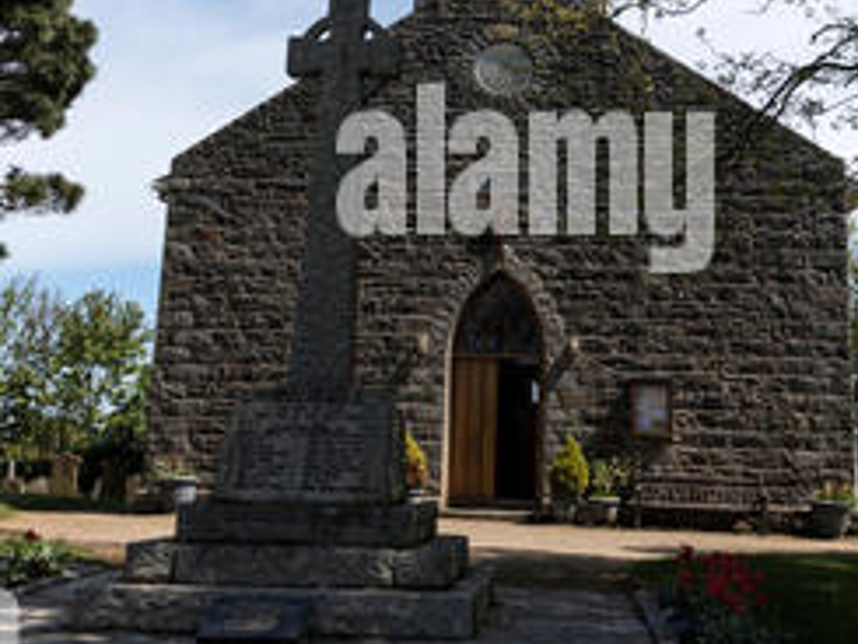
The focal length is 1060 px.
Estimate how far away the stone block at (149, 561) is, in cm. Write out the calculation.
Opposite edges: (124, 562), (174, 562)
True size ≈ 32.3 cm
Size in pixels = 174 − 124 = 50 px
Depth = focal length × true size / size in pixels = 1060 × 32.3 / 50 = 684.8 cm
